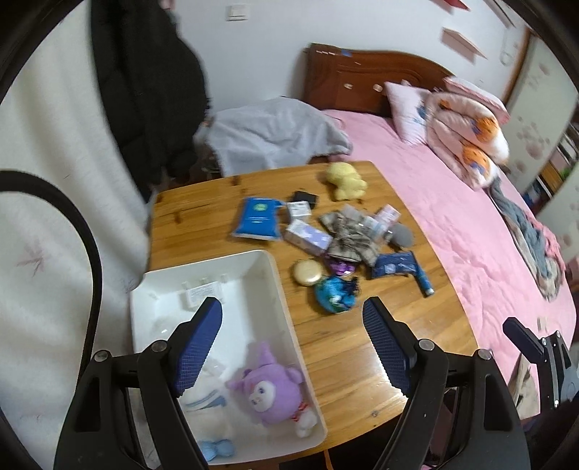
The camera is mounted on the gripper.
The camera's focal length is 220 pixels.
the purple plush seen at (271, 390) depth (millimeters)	253
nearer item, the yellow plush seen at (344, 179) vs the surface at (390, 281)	surface at (390, 281)
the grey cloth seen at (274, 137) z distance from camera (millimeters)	752
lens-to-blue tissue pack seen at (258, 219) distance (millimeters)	407
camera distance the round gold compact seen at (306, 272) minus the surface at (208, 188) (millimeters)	-119
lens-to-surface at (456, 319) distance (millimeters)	348
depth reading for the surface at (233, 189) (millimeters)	492
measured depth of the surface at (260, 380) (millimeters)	265
